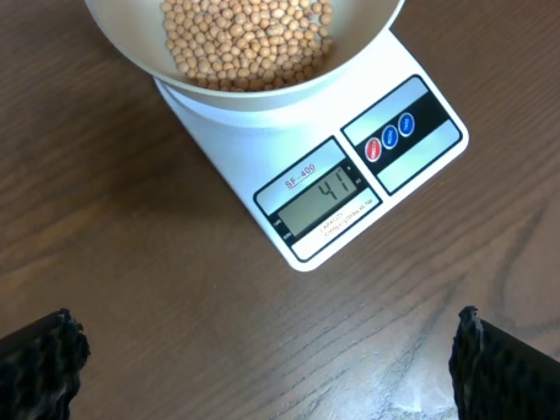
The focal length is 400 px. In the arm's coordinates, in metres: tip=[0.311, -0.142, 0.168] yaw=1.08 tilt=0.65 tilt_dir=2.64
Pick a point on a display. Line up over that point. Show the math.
Display: pixel (333, 188)
Where the gripper would land: (268, 300)
Error right in the image ≈ 0.041 m
Error up in the image ≈ 0.071 m
Image right, in the arm's axes = (cos(yaw), sin(yaw)) = (cos(1.08), sin(1.08)) = (0.471, 0.882)
Image up, in the arm's axes = (-sin(yaw), cos(yaw)) = (-0.882, 0.471)
Move = error right × image right + error up × image up = 0.041 × (0.471, 0.882) + 0.071 × (-0.882, 0.471) = (-0.043, 0.070) m
New position = tip + move = (0.311, -0.142) + (-0.043, 0.070) = (0.268, -0.072) m
Length of the move = √((-0.043)² + 0.070²) = 0.082 m
Lined up before moving (within 0.02 m)? 0.082 ≥ 0.02, so no
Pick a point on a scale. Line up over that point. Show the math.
Scale: pixel (333, 155)
Where the gripper would land: (268, 300)
Error right in the image ≈ 0.041 m
Error up in the image ≈ 0.092 m
Image right, in the arm's axes = (cos(yaw), sin(yaw)) = (cos(1.08), sin(1.08)) = (0.471, 0.882)
Image up, in the arm's axes = (-sin(yaw), cos(yaw)) = (-0.882, 0.471)
Move = error right × image right + error up × image up = 0.041 × (0.471, 0.882) + 0.092 × (-0.882, 0.471) = (-0.062, 0.079) m
New position = tip + move = (0.311, -0.142) + (-0.062, 0.079) = (0.249, -0.063) m
Length of the move = √((-0.062)² + 0.079²) = 0.100 m
Lined up before moving (within 0.02 m)? 0.100 ≥ 0.02, so no
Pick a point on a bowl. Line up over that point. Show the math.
Bowl: pixel (123, 0)
Where the gripper would land: (268, 300)
Error right in the image ≈ -0.084 m
Error up in the image ≈ 0.167 m
Image right, in the arm's axes = (cos(yaw), sin(yaw)) = (cos(1.08), sin(1.08)) = (0.471, 0.882)
Image up, in the arm's axes = (-sin(yaw), cos(yaw)) = (-0.882, 0.471)
Move = error right × image right + error up × image up = -0.084 × (0.471, 0.882) + 0.167 × (-0.882, 0.471) = (-0.187, 0.005) m
New position = tip + move = (0.311, -0.142) + (-0.187, 0.005) = (0.124, -0.137) m
Length of the move = √((-0.187)² + 0.005²) = 0.187 m
Lined up before moving (within 0.02 m)? 0.187 ≥ 0.02, so no
